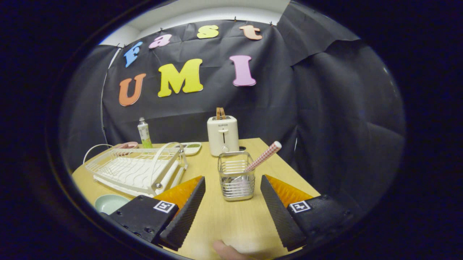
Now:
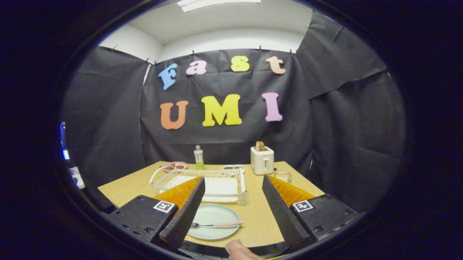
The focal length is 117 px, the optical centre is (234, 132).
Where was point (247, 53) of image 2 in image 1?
[218, 23]
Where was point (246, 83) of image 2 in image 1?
[212, 48]
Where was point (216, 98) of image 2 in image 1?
[174, 65]
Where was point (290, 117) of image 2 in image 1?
[267, 84]
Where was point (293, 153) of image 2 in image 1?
[272, 129]
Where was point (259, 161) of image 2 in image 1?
[214, 134]
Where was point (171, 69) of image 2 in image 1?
[136, 47]
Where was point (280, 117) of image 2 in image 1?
[252, 82]
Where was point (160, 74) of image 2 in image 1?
[125, 54]
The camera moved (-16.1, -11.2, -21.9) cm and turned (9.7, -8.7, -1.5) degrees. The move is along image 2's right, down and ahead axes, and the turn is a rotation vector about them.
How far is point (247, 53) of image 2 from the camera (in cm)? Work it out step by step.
In image 1: (218, 23)
Lens distortion: too large to triangulate
Depth by eye ≈ 101.4 cm
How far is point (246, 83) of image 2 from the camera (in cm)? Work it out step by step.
In image 1: (212, 48)
Lens distortion: too large to triangulate
Depth by eye ≈ 102.2 cm
